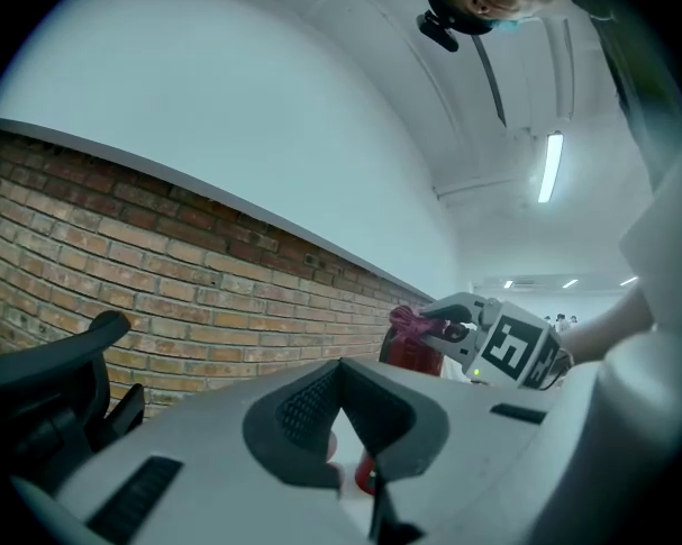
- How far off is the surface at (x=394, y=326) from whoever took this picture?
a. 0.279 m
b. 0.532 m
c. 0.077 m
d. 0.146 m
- a
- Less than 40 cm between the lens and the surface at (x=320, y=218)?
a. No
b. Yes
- a
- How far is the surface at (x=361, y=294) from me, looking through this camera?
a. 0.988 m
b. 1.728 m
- a
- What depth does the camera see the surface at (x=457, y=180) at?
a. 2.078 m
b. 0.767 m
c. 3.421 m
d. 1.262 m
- a
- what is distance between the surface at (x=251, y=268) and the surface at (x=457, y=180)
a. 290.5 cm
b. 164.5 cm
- a
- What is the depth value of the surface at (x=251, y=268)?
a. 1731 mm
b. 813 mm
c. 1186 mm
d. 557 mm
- d
